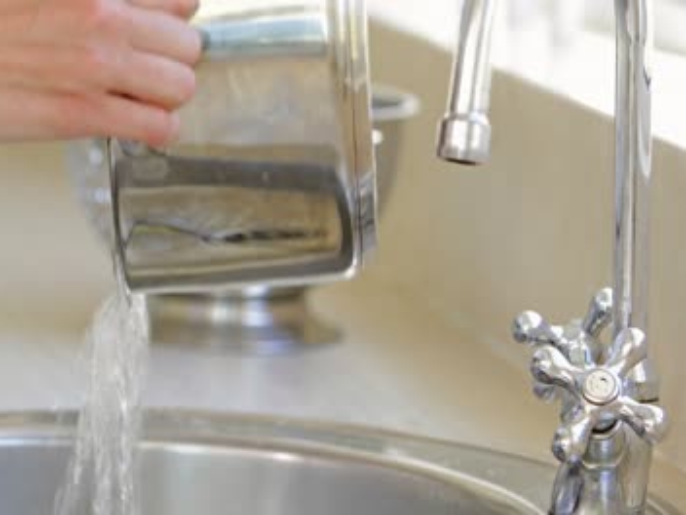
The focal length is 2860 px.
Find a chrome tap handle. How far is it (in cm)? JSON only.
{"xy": [597, 395], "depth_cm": 137.5}
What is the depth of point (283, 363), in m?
1.734
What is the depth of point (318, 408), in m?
1.653
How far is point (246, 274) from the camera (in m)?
1.438
